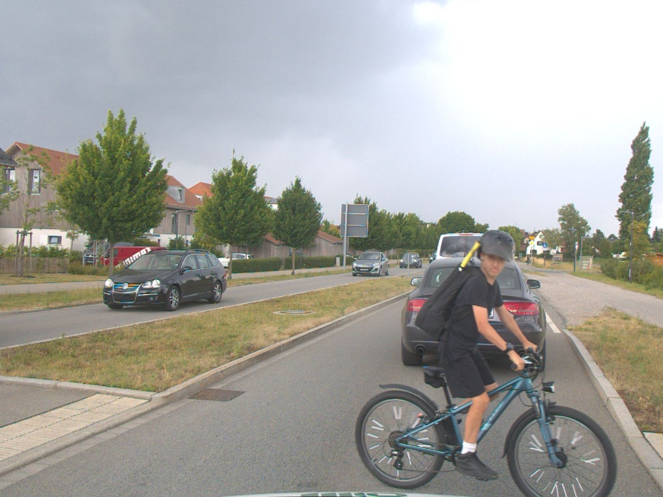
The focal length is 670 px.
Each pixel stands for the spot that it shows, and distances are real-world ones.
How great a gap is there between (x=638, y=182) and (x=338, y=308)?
66.3 metres

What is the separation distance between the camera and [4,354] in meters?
8.72

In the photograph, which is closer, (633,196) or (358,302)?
(358,302)

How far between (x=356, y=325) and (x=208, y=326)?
3.03m

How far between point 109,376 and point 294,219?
42.1 meters

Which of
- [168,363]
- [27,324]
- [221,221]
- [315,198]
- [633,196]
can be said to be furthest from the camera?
[633,196]

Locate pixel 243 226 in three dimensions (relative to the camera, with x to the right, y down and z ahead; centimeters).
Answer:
(-504, -119, 3794)

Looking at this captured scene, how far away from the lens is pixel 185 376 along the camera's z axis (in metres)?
7.69

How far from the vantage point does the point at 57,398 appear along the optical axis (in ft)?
21.4

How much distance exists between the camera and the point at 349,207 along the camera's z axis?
60.9 metres

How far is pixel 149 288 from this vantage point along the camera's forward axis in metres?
15.9

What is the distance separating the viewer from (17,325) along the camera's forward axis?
1302 centimetres

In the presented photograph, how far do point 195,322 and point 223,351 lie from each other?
12.1 ft

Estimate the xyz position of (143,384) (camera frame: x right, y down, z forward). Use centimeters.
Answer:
(-199, 137, 704)

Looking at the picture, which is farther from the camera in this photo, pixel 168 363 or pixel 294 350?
pixel 294 350

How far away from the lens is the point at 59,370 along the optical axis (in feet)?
25.4

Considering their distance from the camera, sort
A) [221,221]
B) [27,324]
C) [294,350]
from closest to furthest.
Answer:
1. [294,350]
2. [27,324]
3. [221,221]

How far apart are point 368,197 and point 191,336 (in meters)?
63.3

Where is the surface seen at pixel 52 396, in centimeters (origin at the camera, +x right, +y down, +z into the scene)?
(-278, 141, 663)

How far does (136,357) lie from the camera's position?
8.93 m

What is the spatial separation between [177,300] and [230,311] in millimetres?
1828

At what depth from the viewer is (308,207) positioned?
164ft

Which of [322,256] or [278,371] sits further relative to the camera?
[322,256]
